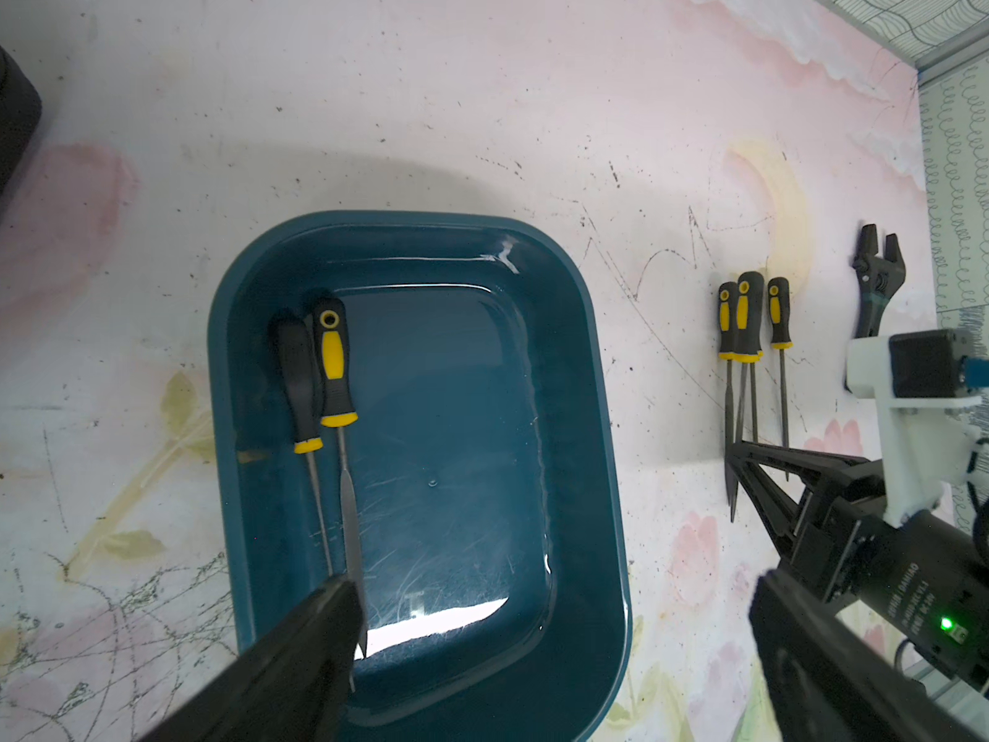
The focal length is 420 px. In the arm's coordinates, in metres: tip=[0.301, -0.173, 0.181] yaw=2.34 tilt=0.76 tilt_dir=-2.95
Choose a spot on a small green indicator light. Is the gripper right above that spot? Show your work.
Small green indicator light: at (947, 624)
Spot straight below the gripper: (425, 496)
Offset right in the image: about 0.205 m
Offset up in the image: about -0.048 m
Image right, in the arm's axes = (cos(yaw), sin(yaw)) = (cos(2.34), sin(2.34)) = (-0.696, 0.718)
Image up, in the arm's axes = (-sin(yaw), cos(yaw)) = (-0.718, -0.696)
Move = offset right * image right + offset up * image up = 0.205 * (-0.696, 0.718) + (-0.048) * (-0.718, -0.696) = (-0.108, 0.181) m
Goal = tip + move = (0.301, -0.173) + (-0.108, 0.181) = (0.193, 0.008) m
Distance to move = sqrt((-0.108)^2 + 0.181^2) = 0.211 m
Lined up (within 0.02 m)? 0.211 >= 0.02, so no
